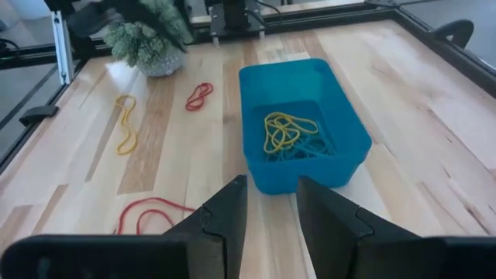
right shift needed to reach the teal bin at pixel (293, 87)? Yes
How far should I advance the hand so its fingertips are level with the teal bin? 0.299 m
